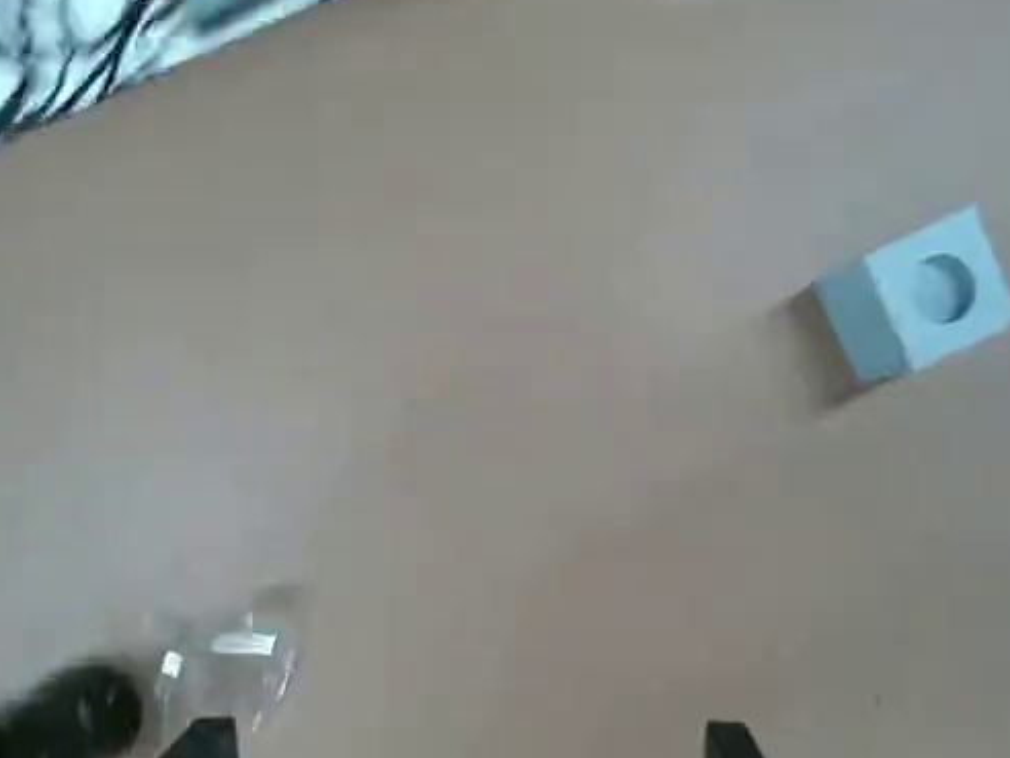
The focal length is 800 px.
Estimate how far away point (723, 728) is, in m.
0.133
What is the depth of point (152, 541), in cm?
61.4
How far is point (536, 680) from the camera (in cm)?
63.3
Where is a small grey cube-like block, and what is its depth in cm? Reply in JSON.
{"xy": [928, 294], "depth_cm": 57.5}
